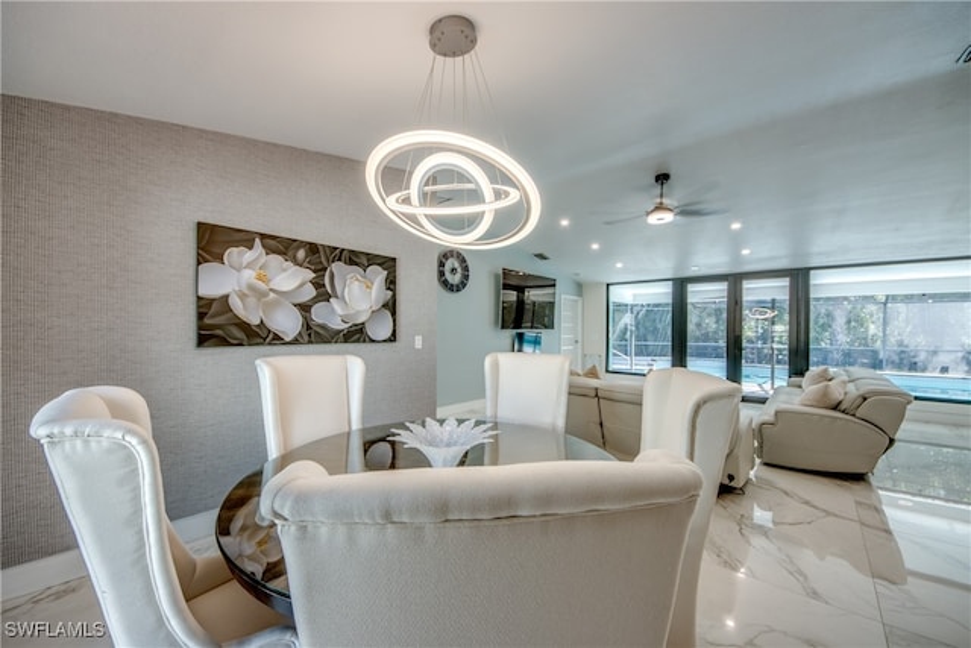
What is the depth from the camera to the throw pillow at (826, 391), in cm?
324.2
